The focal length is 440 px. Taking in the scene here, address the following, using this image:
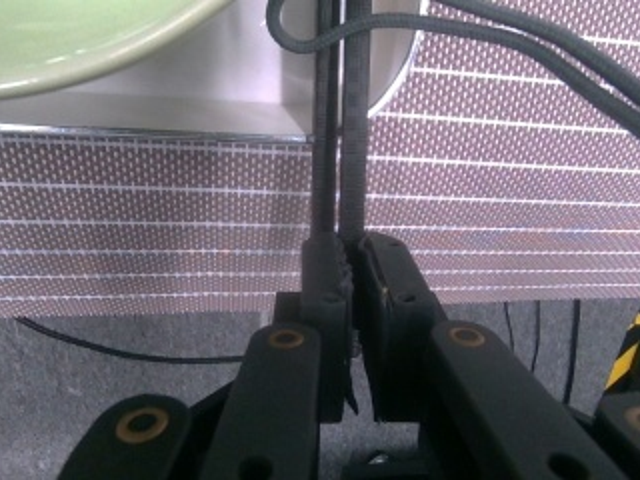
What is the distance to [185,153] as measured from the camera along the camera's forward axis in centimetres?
12.2

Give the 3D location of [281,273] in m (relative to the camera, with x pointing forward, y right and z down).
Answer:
(0.159, -0.014, 0.012)

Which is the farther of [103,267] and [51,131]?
[103,267]

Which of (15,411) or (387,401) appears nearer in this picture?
(387,401)

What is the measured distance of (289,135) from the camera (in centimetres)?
10.6

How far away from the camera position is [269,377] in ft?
0.204

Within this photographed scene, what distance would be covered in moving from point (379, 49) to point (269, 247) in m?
0.077

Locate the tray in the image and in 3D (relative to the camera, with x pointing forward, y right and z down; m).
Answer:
[187,99], at (0.114, -0.035, -0.037)

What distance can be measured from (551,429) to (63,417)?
102.5 cm

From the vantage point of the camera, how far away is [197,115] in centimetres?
10.8

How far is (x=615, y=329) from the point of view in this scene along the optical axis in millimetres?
1068

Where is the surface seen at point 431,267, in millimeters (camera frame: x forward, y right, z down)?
(168, 43, 10)

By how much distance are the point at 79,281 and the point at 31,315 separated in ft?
0.100

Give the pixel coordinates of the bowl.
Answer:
(37, 39)

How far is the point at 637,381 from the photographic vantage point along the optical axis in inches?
44.52

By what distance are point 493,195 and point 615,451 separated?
10.2 centimetres

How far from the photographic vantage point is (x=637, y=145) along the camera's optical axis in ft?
0.474

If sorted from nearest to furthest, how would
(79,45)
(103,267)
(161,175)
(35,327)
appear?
1. (79,45)
2. (161,175)
3. (103,267)
4. (35,327)

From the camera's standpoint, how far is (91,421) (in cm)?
86.9
